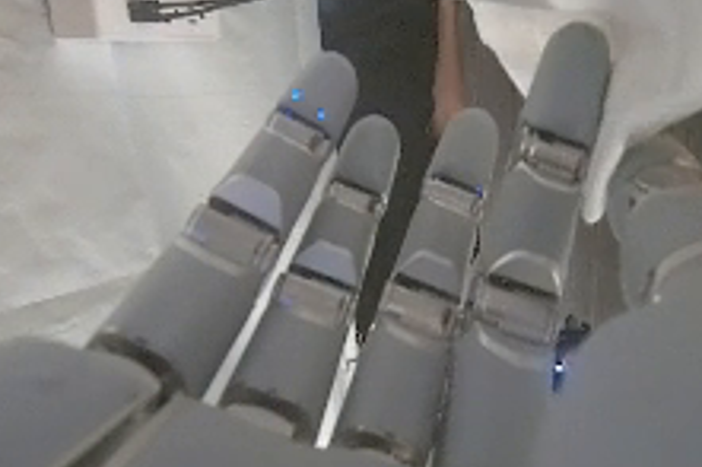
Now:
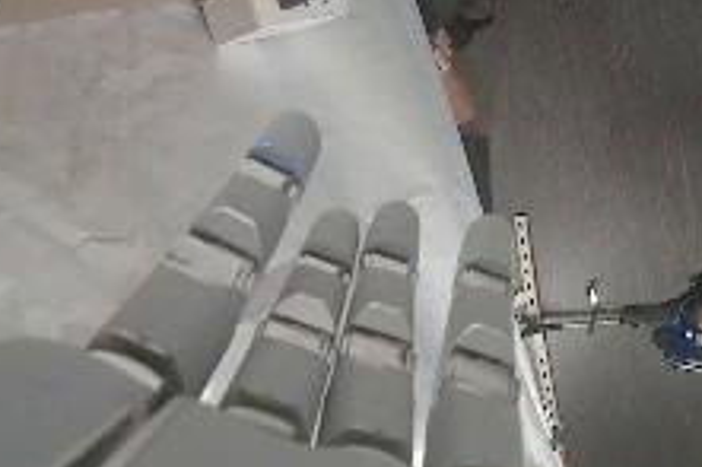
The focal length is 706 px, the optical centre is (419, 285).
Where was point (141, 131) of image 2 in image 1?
out of view
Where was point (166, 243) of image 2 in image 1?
out of view
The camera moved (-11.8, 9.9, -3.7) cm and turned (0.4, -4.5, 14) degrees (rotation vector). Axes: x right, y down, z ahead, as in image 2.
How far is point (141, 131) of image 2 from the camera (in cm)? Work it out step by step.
Same point in image 1: out of view, so can't triangulate
Depth by eye ≈ 61.1 cm
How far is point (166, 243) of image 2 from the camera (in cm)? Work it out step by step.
Same point in image 1: out of view, so can't triangulate
Depth by eye ≈ 59.6 cm
